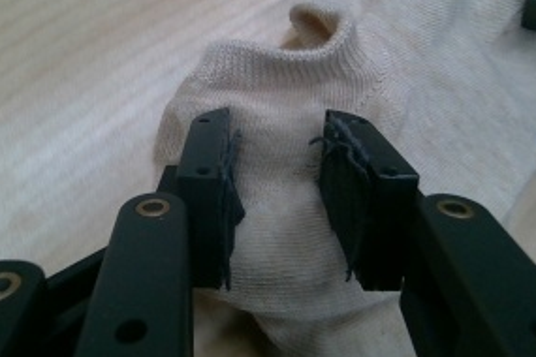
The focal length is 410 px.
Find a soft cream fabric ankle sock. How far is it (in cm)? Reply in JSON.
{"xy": [420, 59], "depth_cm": 11.2}
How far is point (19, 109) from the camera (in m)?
0.107
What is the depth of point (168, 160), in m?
0.105
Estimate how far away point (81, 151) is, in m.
0.107
